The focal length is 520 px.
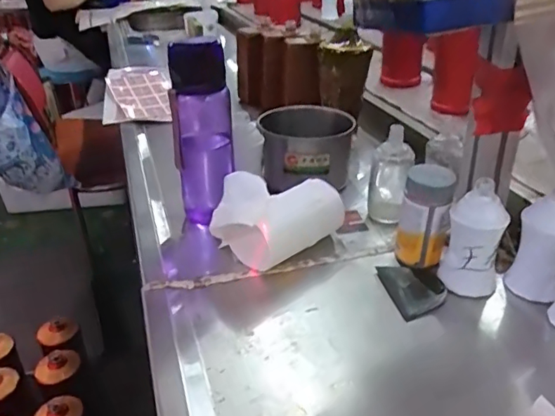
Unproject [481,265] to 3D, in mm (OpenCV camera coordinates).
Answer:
(208, 59, 533)

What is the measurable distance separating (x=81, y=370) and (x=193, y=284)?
563mm

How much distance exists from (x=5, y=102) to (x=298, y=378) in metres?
1.127

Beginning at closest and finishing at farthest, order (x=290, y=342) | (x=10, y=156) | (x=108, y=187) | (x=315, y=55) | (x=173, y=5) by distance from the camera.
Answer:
1. (x=290, y=342)
2. (x=315, y=55)
3. (x=10, y=156)
4. (x=108, y=187)
5. (x=173, y=5)

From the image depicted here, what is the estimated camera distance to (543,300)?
0.522 m

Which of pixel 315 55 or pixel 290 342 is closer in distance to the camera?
pixel 290 342

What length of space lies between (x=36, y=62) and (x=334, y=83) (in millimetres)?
1742

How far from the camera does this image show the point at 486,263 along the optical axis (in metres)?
0.532

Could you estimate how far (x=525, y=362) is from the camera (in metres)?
0.519

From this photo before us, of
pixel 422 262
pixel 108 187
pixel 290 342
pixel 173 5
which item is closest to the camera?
pixel 290 342

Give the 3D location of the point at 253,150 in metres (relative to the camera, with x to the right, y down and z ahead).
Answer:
(-0.032, -0.079, 0.722)

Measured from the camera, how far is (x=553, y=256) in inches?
20.17

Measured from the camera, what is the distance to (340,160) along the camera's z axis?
0.741 m

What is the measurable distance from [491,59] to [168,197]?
90.3cm

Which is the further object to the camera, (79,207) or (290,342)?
(79,207)

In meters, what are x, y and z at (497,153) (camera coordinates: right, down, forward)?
(0.240, -0.059, 0.570)

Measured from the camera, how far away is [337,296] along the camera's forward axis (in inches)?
21.59

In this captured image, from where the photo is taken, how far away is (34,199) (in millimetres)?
1998

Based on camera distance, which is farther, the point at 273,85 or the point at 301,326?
the point at 273,85

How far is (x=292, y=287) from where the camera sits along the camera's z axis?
572mm

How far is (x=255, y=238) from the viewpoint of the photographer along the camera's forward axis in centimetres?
56.7

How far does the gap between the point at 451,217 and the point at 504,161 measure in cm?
10.0

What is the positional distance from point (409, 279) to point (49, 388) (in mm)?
755
